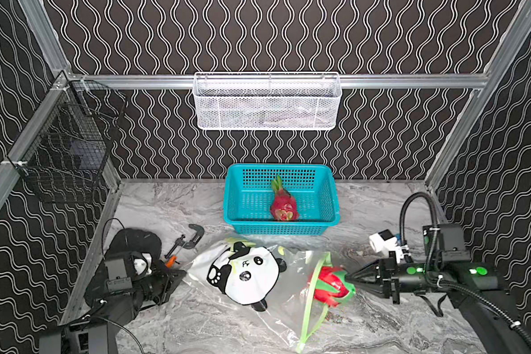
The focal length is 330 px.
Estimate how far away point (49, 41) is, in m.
0.851
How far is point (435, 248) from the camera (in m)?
0.611
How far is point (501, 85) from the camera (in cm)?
92.5
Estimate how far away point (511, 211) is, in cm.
86.6
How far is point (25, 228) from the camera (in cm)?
79.7
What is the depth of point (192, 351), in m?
0.855
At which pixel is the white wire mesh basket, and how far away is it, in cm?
(289, 100), 103.6 cm
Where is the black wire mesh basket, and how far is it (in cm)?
(67, 149), 96.7 cm
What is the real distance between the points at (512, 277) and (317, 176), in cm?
61.1
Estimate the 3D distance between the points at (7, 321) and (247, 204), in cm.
73.1
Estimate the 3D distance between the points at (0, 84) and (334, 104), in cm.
77.8
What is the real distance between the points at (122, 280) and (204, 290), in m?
0.243
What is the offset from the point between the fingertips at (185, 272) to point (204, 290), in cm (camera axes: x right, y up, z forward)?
5.4, -4.8, -1.0
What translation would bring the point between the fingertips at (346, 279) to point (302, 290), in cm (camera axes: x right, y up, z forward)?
-8.2, -3.7, 5.7
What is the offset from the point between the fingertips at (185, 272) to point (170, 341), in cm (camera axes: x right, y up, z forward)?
-2.9, -17.3, -4.4
